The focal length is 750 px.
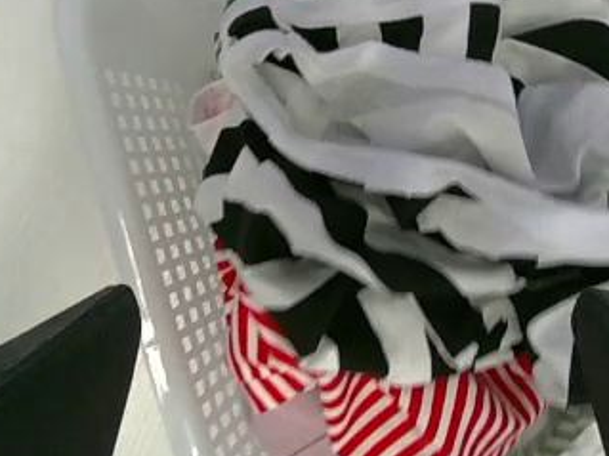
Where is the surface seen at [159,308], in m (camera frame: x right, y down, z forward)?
(-0.062, 0.035, 0.331)

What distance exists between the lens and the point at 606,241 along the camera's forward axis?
231mm

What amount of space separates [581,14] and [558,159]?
0.078 metres

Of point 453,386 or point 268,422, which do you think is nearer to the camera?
point 453,386

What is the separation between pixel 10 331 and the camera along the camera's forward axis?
439 millimetres

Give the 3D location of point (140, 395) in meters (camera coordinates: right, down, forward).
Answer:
(-0.092, 0.095, 0.436)

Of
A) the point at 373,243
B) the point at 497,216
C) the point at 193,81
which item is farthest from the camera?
the point at 193,81

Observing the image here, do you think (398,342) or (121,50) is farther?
(121,50)

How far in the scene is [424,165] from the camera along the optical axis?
24.2 centimetres

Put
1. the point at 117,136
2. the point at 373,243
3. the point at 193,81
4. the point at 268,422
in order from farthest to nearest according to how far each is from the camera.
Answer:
the point at 193,81, the point at 268,422, the point at 117,136, the point at 373,243

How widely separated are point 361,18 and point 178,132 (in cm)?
14.2

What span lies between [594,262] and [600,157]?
0.039m

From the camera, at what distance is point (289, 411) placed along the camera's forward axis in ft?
1.143

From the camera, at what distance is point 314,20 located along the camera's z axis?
11.31 inches

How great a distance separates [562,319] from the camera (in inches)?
9.77

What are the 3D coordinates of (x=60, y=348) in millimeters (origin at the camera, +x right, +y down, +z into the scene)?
(-35, 18, 113)

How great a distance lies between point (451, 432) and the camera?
301 mm

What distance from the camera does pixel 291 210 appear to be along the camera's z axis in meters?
0.251

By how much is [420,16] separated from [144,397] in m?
0.277

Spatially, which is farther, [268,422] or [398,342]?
[268,422]

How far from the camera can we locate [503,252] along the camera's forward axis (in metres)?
0.240

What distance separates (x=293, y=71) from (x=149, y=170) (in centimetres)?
10.1
